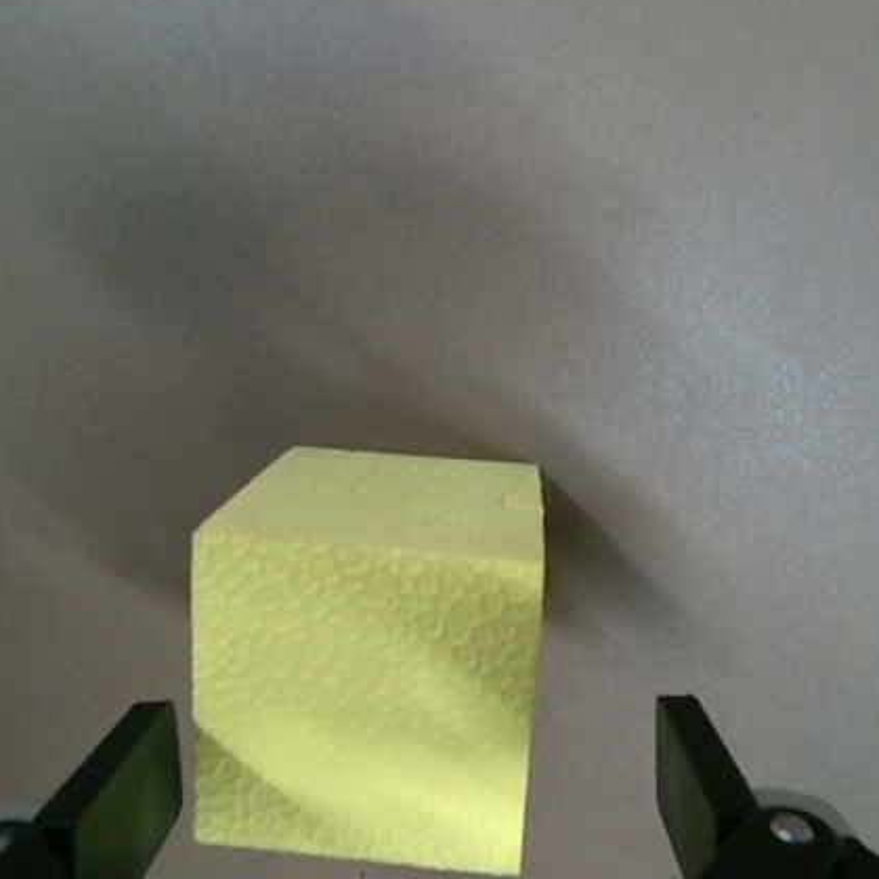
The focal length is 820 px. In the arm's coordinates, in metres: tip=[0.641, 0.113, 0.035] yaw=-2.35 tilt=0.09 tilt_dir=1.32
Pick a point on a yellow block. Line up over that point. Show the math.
Yellow block: at (368, 586)
Spot straight below the gripper: (419, 707)
Offset right in the picture ≈ -0.004 m
Offset up in the picture ≈ 0.037 m
Picture right, in the arm's axes = (cos(yaw), sin(yaw)) = (cos(-2.35), sin(-2.35)) = (-0.703, -0.711)
Picture up, in the arm's axes = (-sin(yaw), cos(yaw)) = (0.711, -0.703)
Move = offset right * picture right + offset up * picture up = -0.004 * (-0.703, -0.711) + 0.037 * (0.711, -0.703) = (0.029, -0.023) m
Goal = tip + move = (0.641, 0.113) + (0.029, -0.023) = (0.670, 0.090) m
Length of the move = sqrt(0.029^2 + (-0.023)^2) = 0.037 m
Lined up before the move (within 0.02 m)? 0.037 >= 0.02, so no
